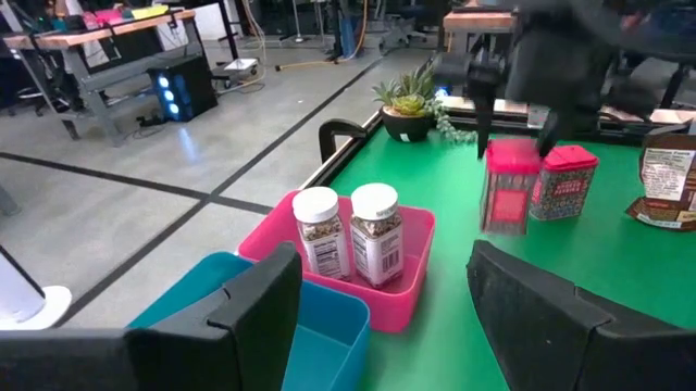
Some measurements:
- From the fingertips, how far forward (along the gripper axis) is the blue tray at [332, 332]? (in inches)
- around 7.3in
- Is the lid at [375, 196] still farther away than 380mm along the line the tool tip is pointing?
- no
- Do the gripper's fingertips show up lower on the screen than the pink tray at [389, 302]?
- no
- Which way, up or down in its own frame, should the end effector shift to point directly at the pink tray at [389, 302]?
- down
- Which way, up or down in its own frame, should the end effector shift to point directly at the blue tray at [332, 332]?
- down
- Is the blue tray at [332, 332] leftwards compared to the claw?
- yes
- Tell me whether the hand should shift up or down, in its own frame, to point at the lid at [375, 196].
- down
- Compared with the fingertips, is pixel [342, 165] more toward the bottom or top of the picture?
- top
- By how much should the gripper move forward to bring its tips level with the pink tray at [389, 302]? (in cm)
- around 16.7cm
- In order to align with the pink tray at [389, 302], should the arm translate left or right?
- right
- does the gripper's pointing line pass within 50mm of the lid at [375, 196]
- no
